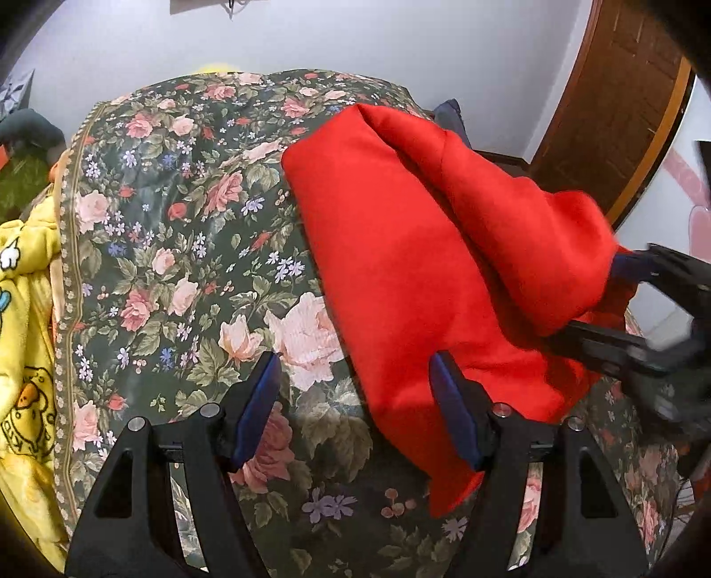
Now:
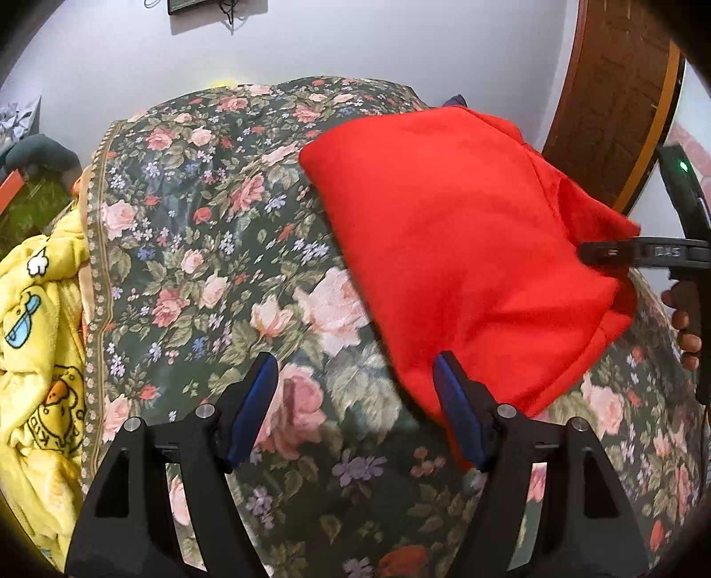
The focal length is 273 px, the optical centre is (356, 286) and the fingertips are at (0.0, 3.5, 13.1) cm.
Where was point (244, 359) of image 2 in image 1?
[211, 381]
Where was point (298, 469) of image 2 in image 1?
[268, 502]
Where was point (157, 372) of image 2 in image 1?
[124, 381]
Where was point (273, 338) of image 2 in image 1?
[241, 363]
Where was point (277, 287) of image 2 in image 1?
[248, 307]
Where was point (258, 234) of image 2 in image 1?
[232, 238]
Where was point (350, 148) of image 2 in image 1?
[337, 152]
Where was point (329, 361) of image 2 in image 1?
[300, 396]
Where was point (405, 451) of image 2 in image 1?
[376, 491]
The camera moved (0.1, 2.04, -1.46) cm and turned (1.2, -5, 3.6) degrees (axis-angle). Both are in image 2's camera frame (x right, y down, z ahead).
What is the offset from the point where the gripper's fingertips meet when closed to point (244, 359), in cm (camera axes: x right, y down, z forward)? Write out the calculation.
In image 1: (211, 381)
Lens distortion: too large to triangulate
Depth ≈ 17.5 cm
Right of the camera ≈ -7.9 cm
Down from the camera ≈ 5.1 cm
Offset = (right, down, depth) − fingertips = (-7.9, 5.1, 17.5) − (0.0, 3.5, 13.1) = (-7.9, 1.6, 4.4) cm
Between the fingers? no
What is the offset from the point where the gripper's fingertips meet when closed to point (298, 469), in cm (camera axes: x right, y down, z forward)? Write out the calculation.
In image 1: (268, 502)
Lens distortion: too large to triangulate
Depth ≈ 11.9 cm
Right of the camera ≈ -3.1 cm
Down from the camera ≈ 9.8 cm
Offset = (right, down, depth) − fingertips = (-3.1, 9.8, 11.9) − (0.0, 3.5, 13.1) = (-3.1, 6.3, -1.2) cm
Between the fingers? no
